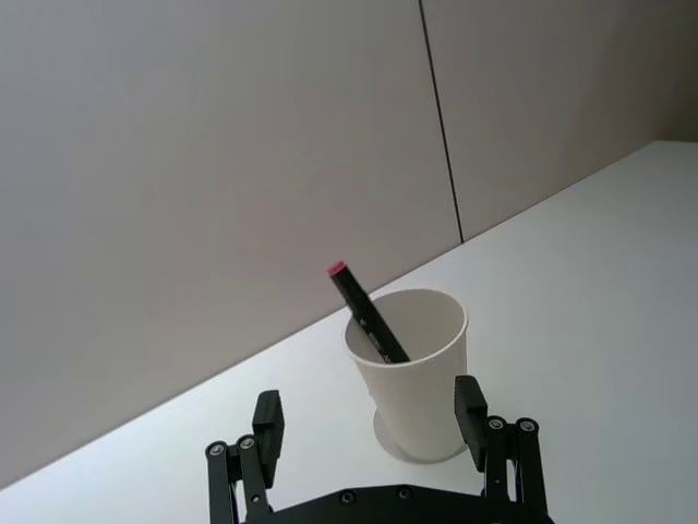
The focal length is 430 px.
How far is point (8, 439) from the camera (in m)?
0.410
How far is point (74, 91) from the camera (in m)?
0.356
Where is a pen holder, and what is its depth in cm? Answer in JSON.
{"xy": [410, 392], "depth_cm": 27.1}
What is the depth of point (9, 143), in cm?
34.6
